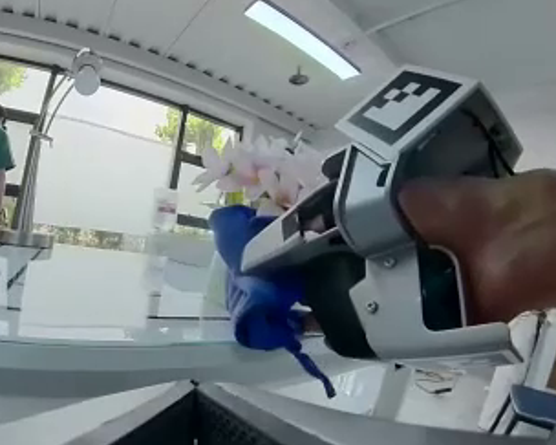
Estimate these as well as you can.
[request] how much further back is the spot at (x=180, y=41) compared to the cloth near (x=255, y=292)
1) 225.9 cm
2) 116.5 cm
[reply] 1
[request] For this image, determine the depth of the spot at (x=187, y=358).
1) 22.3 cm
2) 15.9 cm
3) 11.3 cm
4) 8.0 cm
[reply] 2
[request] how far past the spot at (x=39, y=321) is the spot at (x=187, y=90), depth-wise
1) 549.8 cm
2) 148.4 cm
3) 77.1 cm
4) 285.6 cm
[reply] 4
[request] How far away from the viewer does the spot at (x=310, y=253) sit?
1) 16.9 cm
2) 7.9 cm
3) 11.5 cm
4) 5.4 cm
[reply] 1
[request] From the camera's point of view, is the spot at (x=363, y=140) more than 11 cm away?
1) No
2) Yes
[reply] 2
